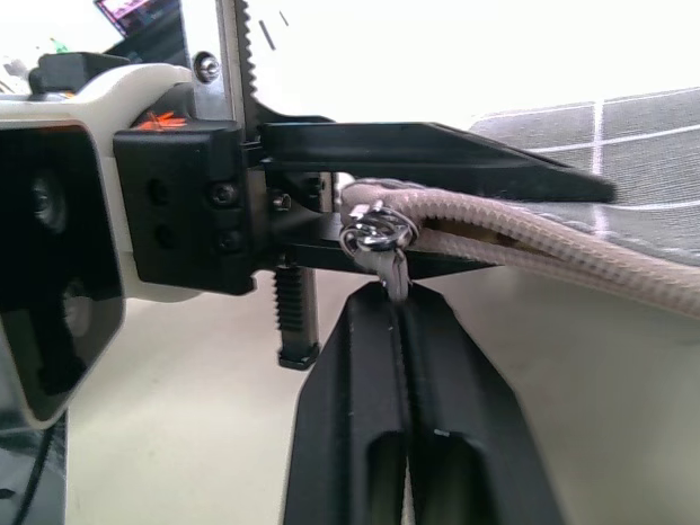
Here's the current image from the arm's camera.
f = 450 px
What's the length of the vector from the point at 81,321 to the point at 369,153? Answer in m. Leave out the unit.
0.06

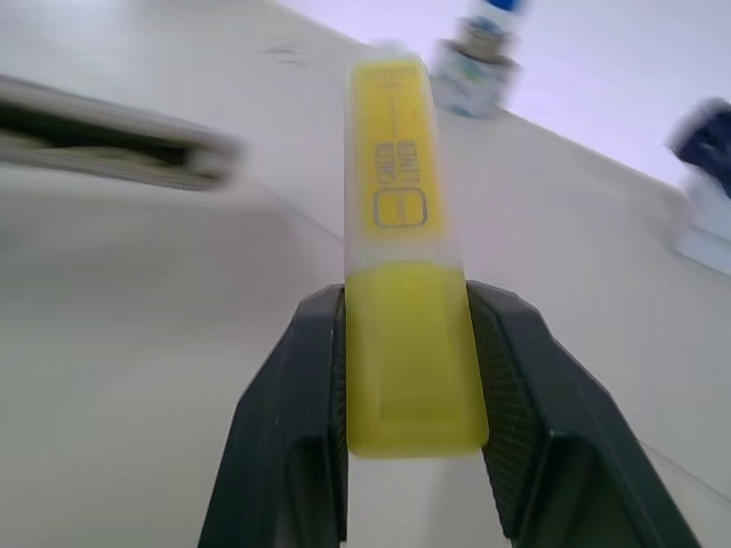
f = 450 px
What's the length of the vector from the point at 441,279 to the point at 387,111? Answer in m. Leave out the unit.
0.06

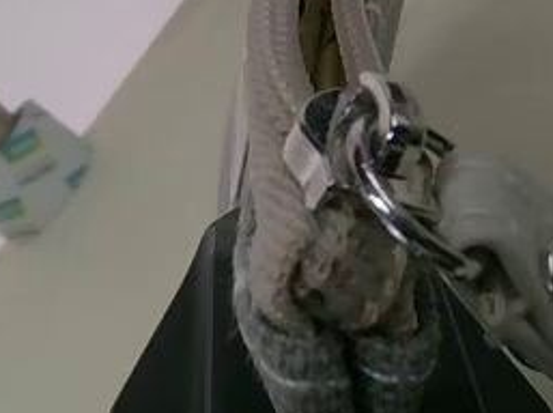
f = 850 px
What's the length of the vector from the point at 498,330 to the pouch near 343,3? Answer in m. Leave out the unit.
0.04

